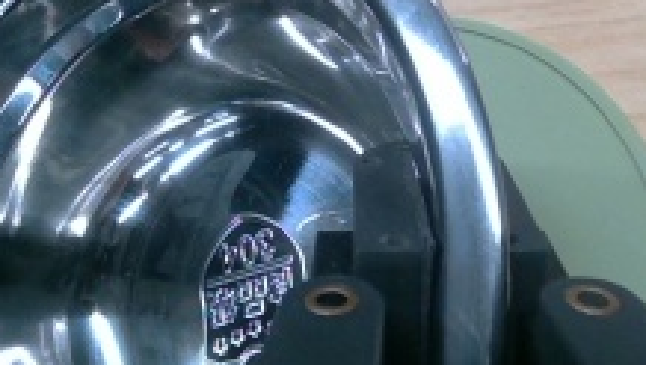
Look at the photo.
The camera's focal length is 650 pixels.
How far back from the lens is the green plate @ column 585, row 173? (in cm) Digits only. 14.5
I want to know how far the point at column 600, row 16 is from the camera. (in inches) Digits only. 6.4
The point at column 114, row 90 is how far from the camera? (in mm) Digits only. 183
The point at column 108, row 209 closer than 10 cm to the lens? no
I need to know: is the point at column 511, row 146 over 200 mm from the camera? no
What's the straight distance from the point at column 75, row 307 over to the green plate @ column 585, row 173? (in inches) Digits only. 5.5
